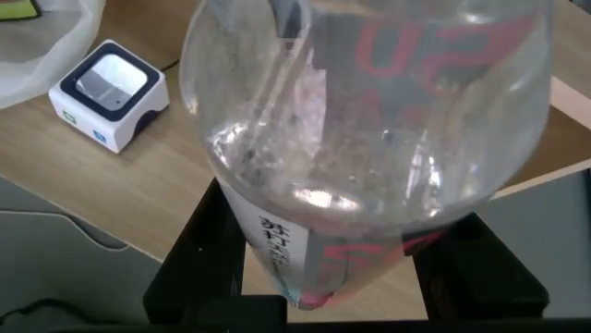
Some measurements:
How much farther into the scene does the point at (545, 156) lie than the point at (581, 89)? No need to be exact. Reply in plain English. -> Depth difference is 8 inches.
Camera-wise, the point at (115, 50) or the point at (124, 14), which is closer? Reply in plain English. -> Looks like the point at (115, 50).
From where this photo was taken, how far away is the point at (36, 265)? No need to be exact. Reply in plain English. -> The point at (36, 265) sits about 35 inches away.
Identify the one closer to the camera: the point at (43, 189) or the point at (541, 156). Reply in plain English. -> The point at (43, 189).
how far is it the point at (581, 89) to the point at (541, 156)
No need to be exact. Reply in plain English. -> Roughly 10 inches in a straight line.
